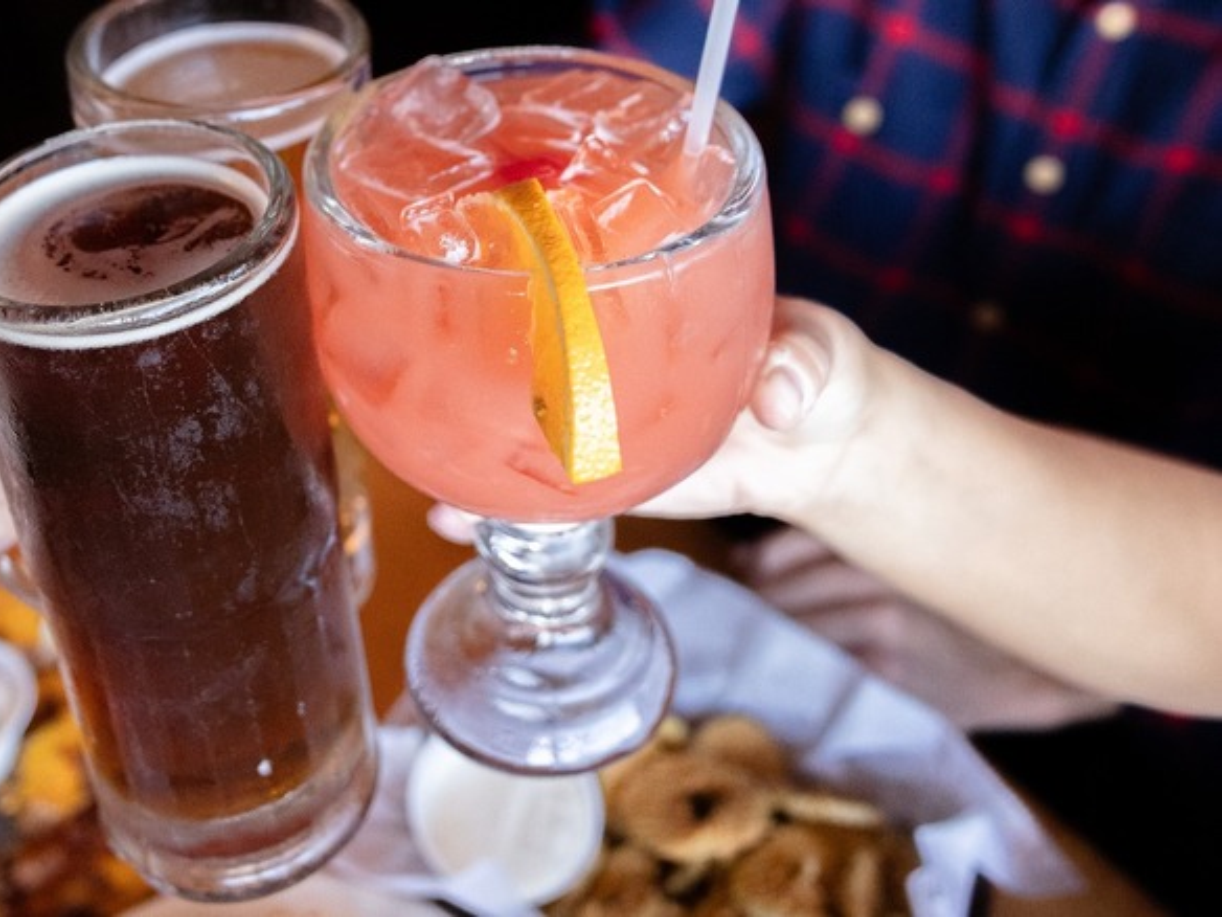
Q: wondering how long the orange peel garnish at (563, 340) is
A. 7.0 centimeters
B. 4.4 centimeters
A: A.
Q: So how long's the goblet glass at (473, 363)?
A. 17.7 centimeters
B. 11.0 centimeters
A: A.
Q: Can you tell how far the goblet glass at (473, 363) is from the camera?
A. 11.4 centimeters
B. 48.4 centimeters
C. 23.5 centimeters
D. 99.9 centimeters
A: B.
